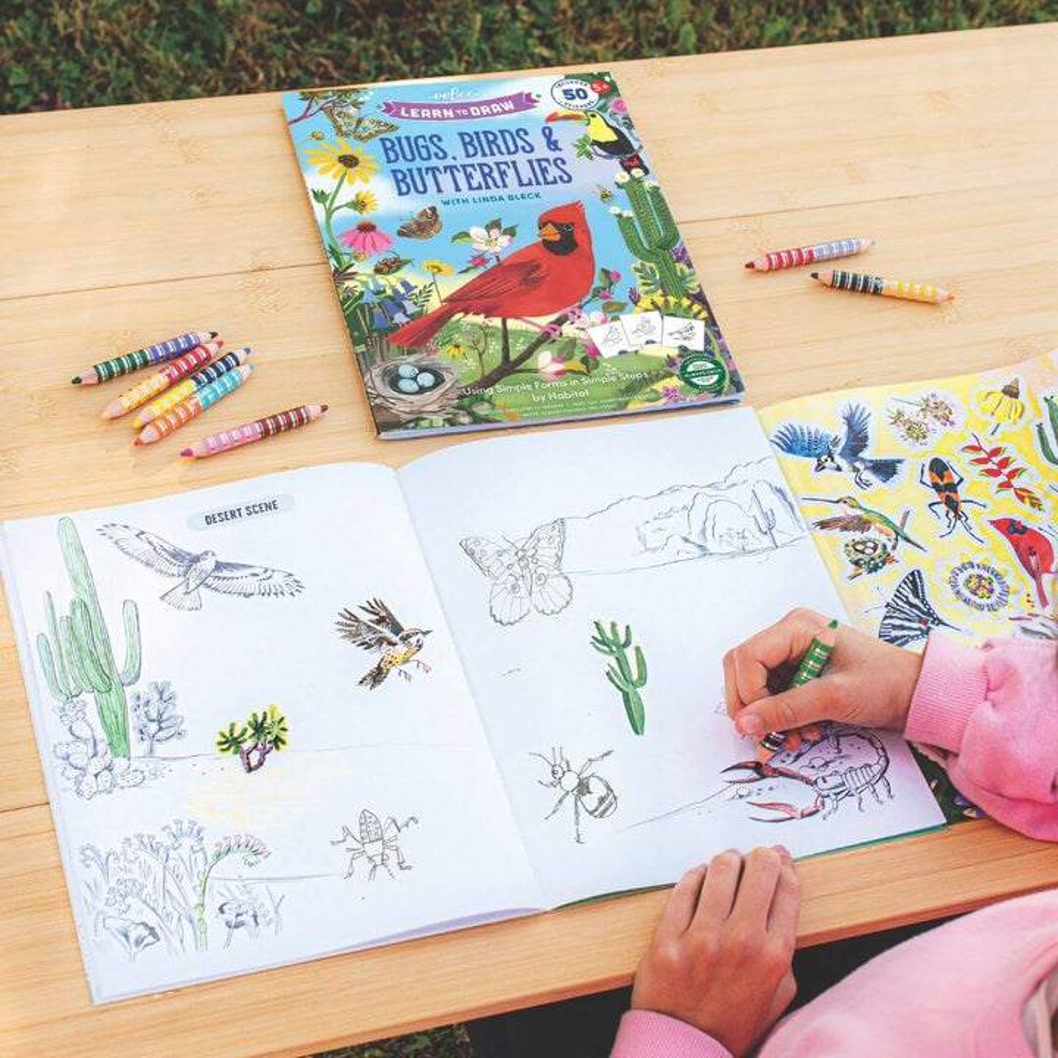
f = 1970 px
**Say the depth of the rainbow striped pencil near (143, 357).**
Roughly 1142 millimeters.

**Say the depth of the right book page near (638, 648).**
Roughly 1075 millimeters.

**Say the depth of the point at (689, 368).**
Roughly 1195 millimeters.

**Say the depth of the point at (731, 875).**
Roughly 1008 millimeters.

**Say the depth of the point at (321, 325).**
Roughly 1188 millimeters.

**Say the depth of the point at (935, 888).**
Roughly 1025 millimeters.

